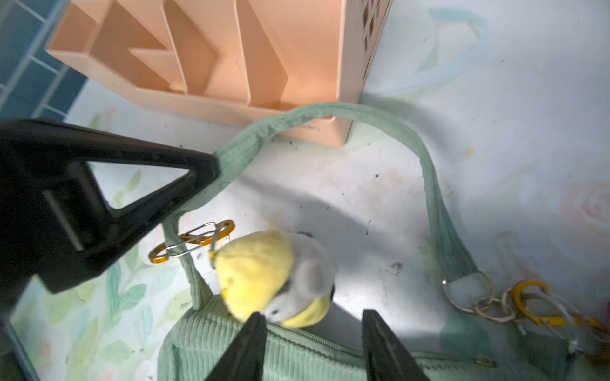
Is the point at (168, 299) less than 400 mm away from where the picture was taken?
Yes.
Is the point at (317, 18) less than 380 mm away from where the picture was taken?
Yes.
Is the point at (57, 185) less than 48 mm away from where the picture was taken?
No.
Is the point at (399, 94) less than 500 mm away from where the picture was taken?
Yes.
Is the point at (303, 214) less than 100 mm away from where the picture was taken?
No.
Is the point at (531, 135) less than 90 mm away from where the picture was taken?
No.
